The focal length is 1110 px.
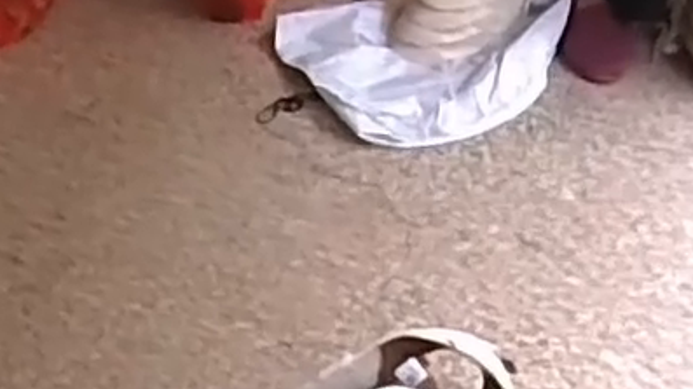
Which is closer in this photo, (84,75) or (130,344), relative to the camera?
(130,344)

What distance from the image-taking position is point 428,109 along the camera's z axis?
4.722 ft

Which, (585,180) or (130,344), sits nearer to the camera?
(130,344)

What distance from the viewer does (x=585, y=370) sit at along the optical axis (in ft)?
3.600

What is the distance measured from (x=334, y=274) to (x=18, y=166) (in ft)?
1.535

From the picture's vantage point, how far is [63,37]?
1.648 m

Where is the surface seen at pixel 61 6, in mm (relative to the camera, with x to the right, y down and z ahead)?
(-448, -297, 1711)

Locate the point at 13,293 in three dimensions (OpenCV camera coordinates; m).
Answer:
(-0.372, 0.111, 1.211)

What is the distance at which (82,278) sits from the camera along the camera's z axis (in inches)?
48.15

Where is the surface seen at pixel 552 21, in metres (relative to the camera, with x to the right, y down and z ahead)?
(0.276, -0.234, 1.522)

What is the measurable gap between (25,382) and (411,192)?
0.499 metres

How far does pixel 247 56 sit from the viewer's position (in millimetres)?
1591

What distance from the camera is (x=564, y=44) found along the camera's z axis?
154.1cm

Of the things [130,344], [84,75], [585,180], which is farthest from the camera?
[84,75]

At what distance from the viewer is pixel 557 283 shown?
1.200m

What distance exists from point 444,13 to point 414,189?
1.117 feet

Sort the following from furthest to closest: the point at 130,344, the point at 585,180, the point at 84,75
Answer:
the point at 84,75 > the point at 585,180 > the point at 130,344

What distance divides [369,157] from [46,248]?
0.410 m

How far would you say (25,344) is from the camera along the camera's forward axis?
1.156 m

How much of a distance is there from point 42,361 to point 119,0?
0.775 metres

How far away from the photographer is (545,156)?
137.6 cm

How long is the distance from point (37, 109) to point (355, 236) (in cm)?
52.8
